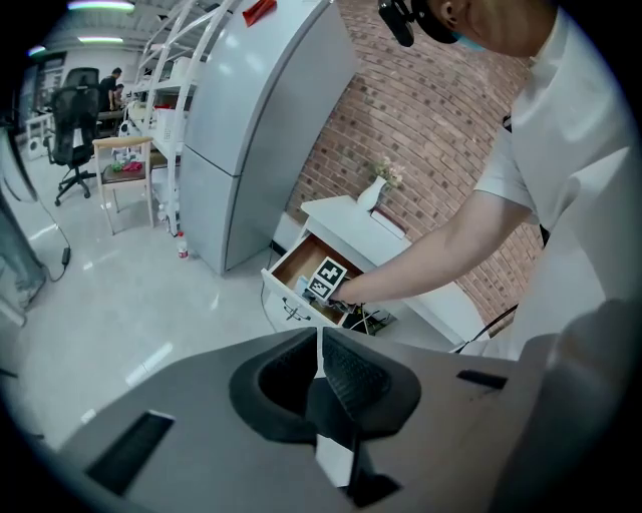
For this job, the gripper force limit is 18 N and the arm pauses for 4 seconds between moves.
Question: Need depth of the spot at pixel column 199, row 209 from the camera. [m]
Answer: 0.685 m

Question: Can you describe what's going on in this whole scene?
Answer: A person in a white short-sleeved top is reaching into an open drawer of a white piece of furniture beside a brick-patterned wall. A tall grey fridge stands nearby, and chairs, white shelving and people in the background fill the rest of a bright room with a shiny floor. The black jaws of a gripper are visible at the bottom.

Question: From where this photo was taken, how far away is the spot at pixel column 225, row 329 in m?
Answer: 0.714 m

Question: Quick one: depth of the spot at pixel column 207, row 258 in m?
Answer: 0.855 m

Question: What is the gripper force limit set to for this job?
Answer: 18 N

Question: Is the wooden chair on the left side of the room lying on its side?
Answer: No, it's upright.

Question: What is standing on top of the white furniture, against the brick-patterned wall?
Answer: A white vase with flowers.

Question: The grey fridge seen at column 251, row 120 is how far from the camera in m?
Answer: 0.399 m

